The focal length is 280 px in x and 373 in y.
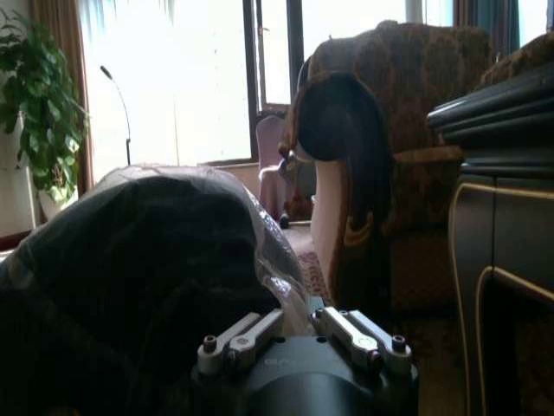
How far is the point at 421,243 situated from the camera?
3.053 ft

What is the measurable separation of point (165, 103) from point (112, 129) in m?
0.713

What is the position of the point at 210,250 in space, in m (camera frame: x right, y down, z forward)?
(-0.054, 0.022, 0.223)

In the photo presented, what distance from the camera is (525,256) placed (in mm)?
381

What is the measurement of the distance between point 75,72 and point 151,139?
1.019 metres

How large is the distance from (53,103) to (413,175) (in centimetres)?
324.1

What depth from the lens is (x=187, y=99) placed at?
3.538m

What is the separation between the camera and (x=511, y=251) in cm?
40.5

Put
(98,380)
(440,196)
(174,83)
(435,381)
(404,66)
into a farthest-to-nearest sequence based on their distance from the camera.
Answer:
1. (174,83)
2. (404,66)
3. (440,196)
4. (435,381)
5. (98,380)

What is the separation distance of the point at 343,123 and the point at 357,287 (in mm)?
411

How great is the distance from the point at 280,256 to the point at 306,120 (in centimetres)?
71.1

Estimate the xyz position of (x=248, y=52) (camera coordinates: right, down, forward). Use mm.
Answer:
(-375, -1504, 3491)

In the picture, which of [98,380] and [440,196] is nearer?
[98,380]

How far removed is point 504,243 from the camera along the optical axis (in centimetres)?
41.6

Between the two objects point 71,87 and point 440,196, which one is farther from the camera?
point 71,87

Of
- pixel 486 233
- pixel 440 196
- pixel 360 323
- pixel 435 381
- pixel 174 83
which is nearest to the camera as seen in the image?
pixel 360 323

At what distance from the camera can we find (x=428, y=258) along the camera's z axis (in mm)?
939

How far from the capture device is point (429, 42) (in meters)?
1.428

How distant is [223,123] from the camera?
11.766 ft

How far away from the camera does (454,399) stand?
0.663 meters

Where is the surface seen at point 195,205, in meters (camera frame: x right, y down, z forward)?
(-0.068, -0.005, 0.228)

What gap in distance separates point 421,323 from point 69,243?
102.7 cm

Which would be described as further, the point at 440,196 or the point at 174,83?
the point at 174,83
